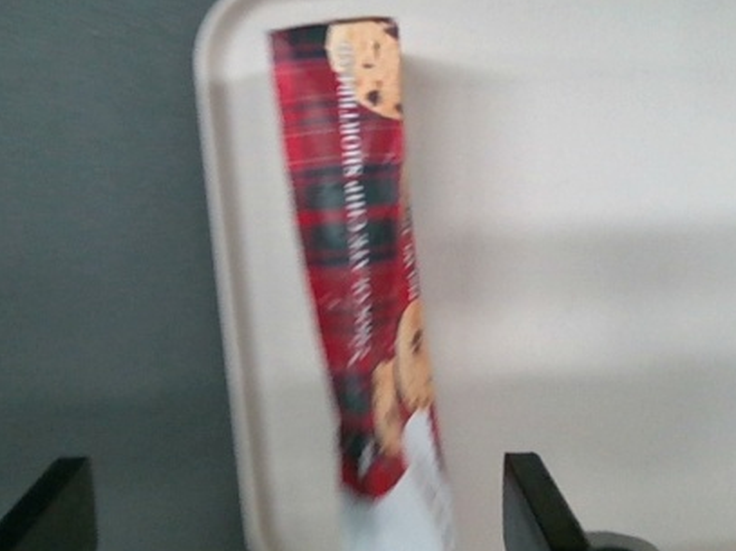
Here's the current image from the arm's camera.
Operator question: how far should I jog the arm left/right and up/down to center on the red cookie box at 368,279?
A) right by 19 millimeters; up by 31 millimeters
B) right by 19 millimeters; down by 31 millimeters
A)
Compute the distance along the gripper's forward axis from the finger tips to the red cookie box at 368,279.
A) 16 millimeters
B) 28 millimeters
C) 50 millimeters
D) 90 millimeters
C)
